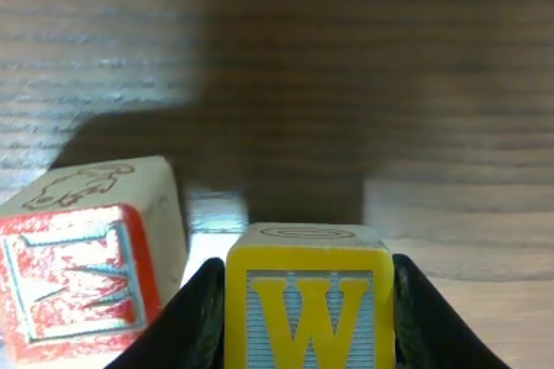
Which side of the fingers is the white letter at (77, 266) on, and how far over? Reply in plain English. Lining my fingers up with the white letter at (77, 266) takes a sideways move of 1.6 in left.
